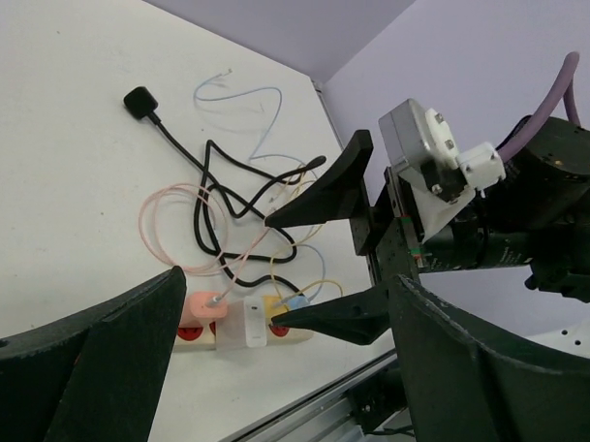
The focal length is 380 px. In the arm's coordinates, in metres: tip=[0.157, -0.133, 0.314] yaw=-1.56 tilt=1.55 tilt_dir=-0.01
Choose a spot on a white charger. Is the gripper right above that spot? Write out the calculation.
White charger: at (240, 330)
Spot straight below the gripper: (50, 408)
Gap right in the picture ≈ 0.133 m
Gap up in the picture ≈ 0.090 m
Picture right, in the arm's axes = (cos(yaw), sin(yaw)) = (cos(-1.56), sin(-1.56)) = (0.011, -1.000)
Picture up, in the arm's axes = (-sin(yaw), cos(yaw)) = (1.000, 0.011)
Move = gap right × picture right + gap up × picture up = 0.133 × (0.011, -1.000) + 0.090 × (1.000, 0.011) = (0.091, -0.132) m
Target = tip + move = (0.157, -0.133) + (0.091, -0.132) = (0.248, -0.265) m
Length of the move = √(0.091² + (-0.132)²) = 0.160 m
Lined up (within 0.02 m)? 0.160 ≥ 0.02, so no
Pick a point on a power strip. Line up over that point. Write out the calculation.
Power strip: at (191, 338)
Spot straight below the gripper: (50, 408)
Gap right in the picture ≈ 0.103 m
Gap up in the picture ≈ 0.085 m
Picture right, in the arm's axes = (cos(yaw), sin(yaw)) = (cos(-1.56), sin(-1.56)) = (0.011, -1.000)
Picture up, in the arm's axes = (-sin(yaw), cos(yaw)) = (1.000, 0.011)
Move = gap right × picture right + gap up × picture up = 0.103 × (0.011, -1.000) + 0.085 × (1.000, 0.011) = (0.086, -0.102) m
Target = tip + move = (0.157, -0.133) + (0.086, -0.102) = (0.243, -0.235) m
Length of the move = √(0.086² + (-0.102)²) = 0.133 m
Already lined up (within 0.02 m)? 0.133 ≥ 0.02, so no
